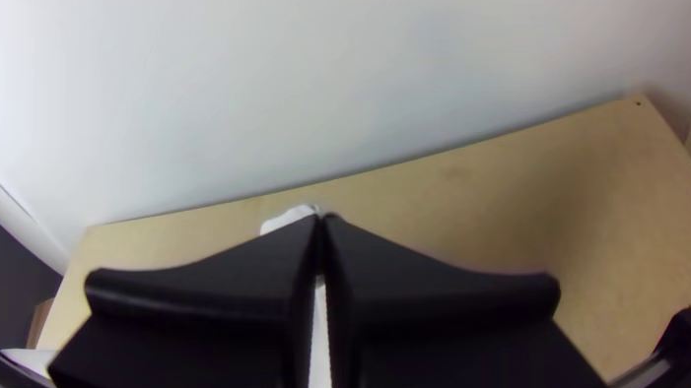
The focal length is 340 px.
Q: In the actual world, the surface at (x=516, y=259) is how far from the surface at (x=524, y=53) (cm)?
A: 24.7 centimetres
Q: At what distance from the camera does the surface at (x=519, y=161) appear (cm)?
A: 37.0 centimetres
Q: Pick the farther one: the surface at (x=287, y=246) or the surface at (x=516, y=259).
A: the surface at (x=516, y=259)
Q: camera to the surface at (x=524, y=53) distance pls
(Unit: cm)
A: 35.3 centimetres
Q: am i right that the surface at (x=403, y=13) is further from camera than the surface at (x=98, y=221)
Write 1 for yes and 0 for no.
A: 0
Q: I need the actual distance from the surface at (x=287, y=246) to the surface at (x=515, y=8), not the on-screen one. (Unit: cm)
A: 38.3 centimetres
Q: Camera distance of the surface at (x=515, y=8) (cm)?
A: 30.9 centimetres
